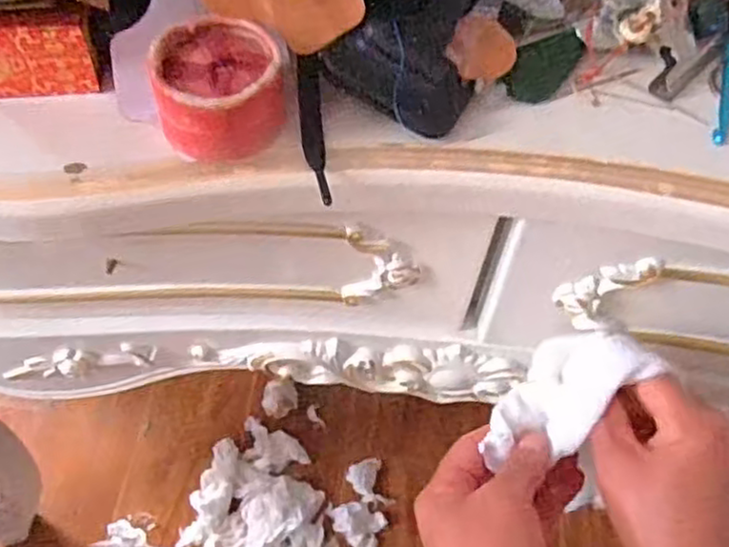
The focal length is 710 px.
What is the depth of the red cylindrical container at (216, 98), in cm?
29.9
